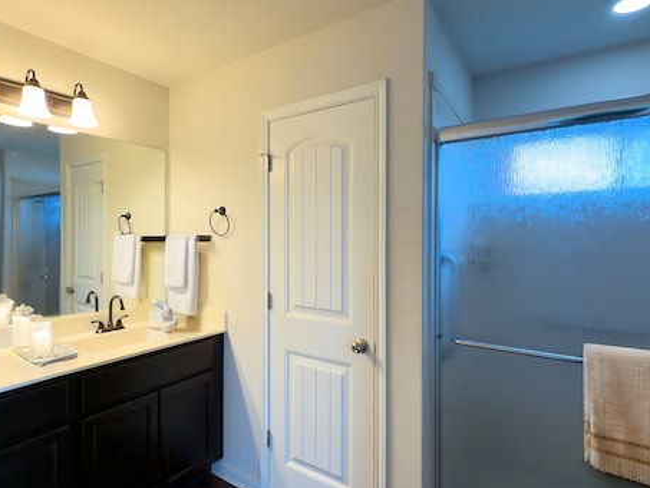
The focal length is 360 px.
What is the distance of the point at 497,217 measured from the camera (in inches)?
60.5

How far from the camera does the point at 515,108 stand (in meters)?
2.33

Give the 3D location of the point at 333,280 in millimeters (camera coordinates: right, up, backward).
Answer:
(35, -180, -1790)

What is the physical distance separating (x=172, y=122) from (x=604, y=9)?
2.44 meters

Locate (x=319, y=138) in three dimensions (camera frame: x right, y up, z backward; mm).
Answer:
(-36, 532, -1808)

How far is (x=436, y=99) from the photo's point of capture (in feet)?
5.41

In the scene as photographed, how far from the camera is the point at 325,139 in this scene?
1.79m

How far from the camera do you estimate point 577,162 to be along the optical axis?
139cm

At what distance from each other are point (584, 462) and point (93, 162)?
276 cm

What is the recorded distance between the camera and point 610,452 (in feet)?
4.33

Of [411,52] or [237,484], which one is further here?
[237,484]

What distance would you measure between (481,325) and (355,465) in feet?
2.92

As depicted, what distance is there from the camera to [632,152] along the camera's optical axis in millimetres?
1305

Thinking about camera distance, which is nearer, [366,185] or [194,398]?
[366,185]

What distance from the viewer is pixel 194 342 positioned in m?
2.02

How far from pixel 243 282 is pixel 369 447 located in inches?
42.3

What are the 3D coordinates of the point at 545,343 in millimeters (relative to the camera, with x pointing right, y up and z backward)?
(852, -386, -1450)

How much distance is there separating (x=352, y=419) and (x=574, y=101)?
84.6 inches

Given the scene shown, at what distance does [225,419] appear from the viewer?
2.18 m

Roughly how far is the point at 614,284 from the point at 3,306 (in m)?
2.69
